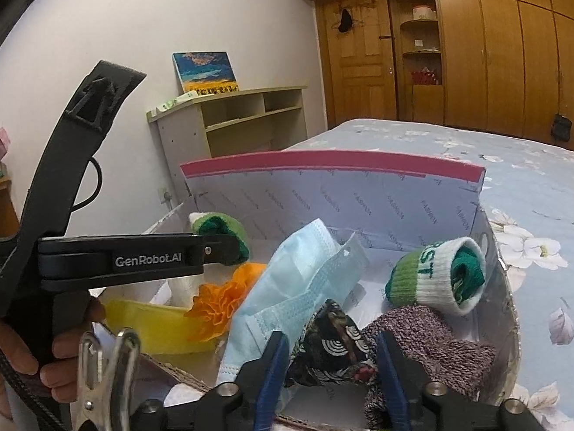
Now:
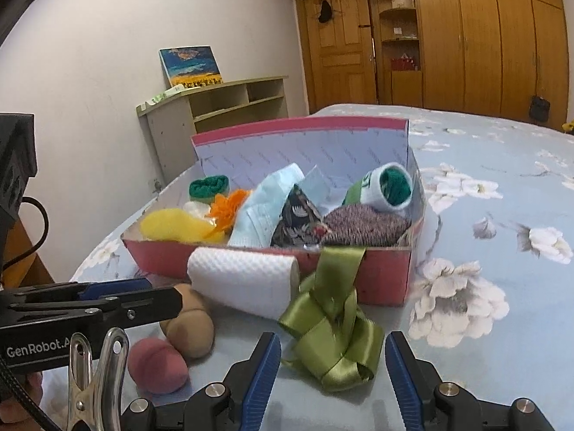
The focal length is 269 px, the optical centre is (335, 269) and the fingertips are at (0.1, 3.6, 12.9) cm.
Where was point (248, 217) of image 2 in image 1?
[248, 330]
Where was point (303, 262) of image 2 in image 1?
out of view
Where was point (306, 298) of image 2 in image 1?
out of view
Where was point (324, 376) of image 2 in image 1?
out of view
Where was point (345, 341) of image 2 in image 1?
out of view
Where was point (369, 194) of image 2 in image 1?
[432, 290]
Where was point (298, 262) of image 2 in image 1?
out of view
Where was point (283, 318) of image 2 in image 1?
out of view
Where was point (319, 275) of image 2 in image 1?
out of view
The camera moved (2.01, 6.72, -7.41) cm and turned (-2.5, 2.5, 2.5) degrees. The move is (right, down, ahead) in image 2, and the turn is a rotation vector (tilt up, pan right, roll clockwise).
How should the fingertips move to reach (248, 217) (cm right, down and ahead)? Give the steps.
Match in image 1: (248, 330)
Lens distortion: small
With the camera's turn undone = (248, 330) rotated by (2.5, -2.5, -2.5) degrees = (238, 323)
Shift in y = 323 - 217 = 106 px
Pixels from centre = 323 - 269 = 54 px
Depth = (focal length · move down - pixels from centre · move ahead) / shift = (269 · 6.72 - 54 · (-7.41)) / 106 = (1807.68 - (-400.14)) / 106 = 2207.82 / 106 = 20.8 cm
Right of the camera ≈ -7.0 cm
Down from the camera ≈ -4.2 cm
From the fingertips = (right, down, depth) - fingertips = (-7.0, -4.2, 20.8) - (0.1, 3.6, 12.9) = (-7.1, -7.8, 7.9) cm
Between the fingers? no
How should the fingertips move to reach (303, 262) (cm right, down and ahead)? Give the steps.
Match in image 1: out of view, so can't triangulate
Depth by eye ≈ 16.7 cm
Right of the camera = (x - centre x) · depth / focal length = (303 - 335) · 16.7 / 269 = -2.0 cm
Down from the camera = (y - centre y) · depth / focal length = (262 - 269) · 16.7 / 269 = -0.4 cm
From the fingertips = (right, down, depth) - fingertips = (-2.0, -0.4, 16.7) - (0.1, 3.6, 12.9) = (-2.1, -4.0, 3.8) cm
Between the fingers? no
